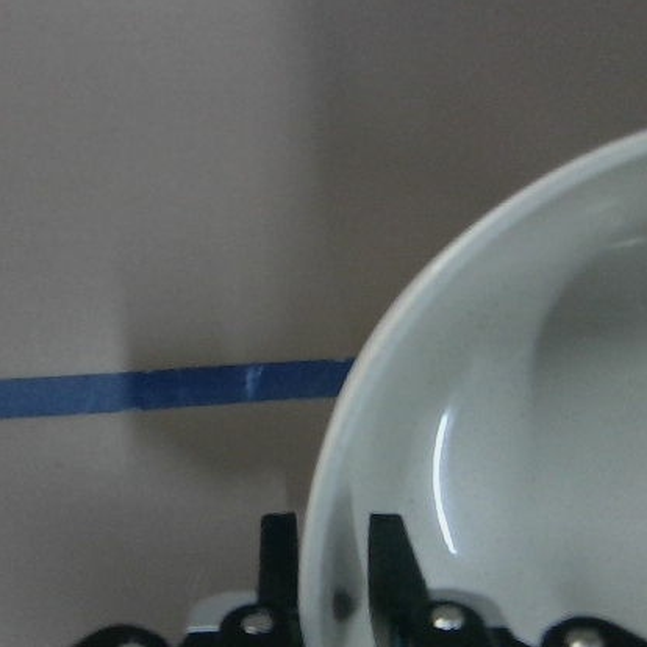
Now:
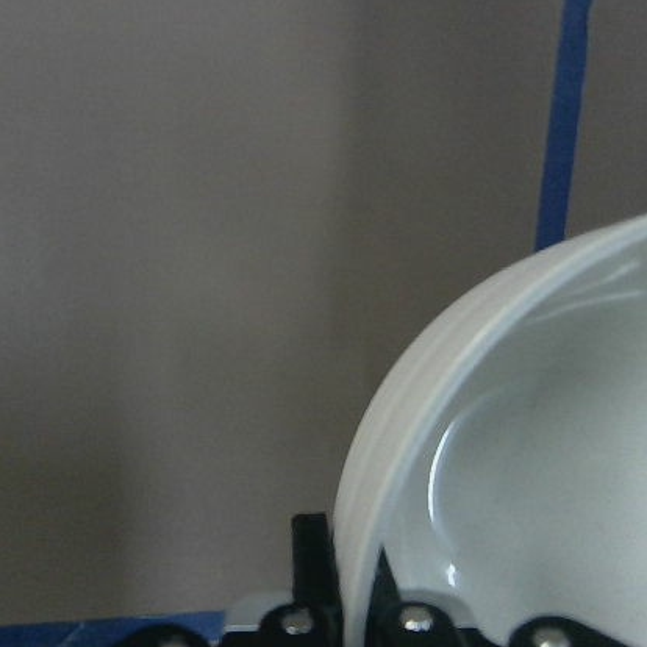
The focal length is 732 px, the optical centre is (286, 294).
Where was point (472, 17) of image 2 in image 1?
out of view
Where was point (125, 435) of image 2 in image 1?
out of view
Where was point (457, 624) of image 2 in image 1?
on the gripper
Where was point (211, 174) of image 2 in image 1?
out of view
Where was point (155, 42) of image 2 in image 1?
out of view
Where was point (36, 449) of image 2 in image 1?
out of view
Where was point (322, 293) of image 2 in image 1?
out of view
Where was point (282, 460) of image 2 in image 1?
out of view
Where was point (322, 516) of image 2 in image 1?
on the gripper
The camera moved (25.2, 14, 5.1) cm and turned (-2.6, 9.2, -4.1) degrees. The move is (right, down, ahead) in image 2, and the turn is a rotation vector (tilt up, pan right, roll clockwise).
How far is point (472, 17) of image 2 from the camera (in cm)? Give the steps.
Same point in image 1: out of view, so can't triangulate
Estimated depth: about 21.3 cm
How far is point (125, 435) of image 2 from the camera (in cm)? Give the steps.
Same point in image 1: out of view, so can't triangulate
Estimated depth: about 22.0 cm
